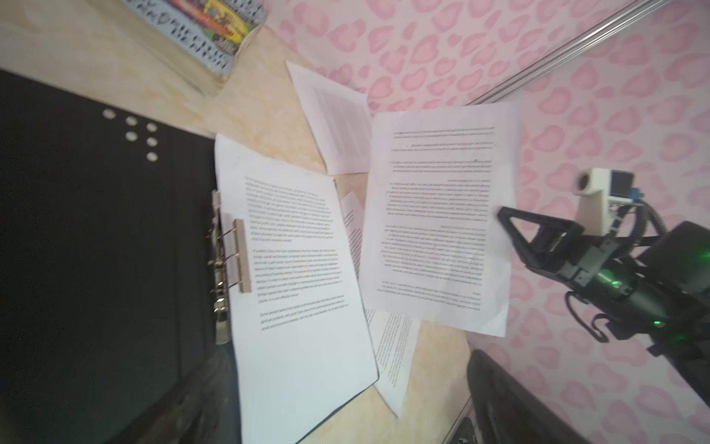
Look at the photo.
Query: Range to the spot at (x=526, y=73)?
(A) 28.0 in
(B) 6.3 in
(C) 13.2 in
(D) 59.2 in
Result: A
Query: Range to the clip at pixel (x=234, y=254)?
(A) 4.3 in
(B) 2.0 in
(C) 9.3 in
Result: C
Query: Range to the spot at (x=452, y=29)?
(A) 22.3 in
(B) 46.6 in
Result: A
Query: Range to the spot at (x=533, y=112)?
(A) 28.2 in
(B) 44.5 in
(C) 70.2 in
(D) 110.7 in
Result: A
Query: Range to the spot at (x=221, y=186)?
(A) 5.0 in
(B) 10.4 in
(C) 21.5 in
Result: B
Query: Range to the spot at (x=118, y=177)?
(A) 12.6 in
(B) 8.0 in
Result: B
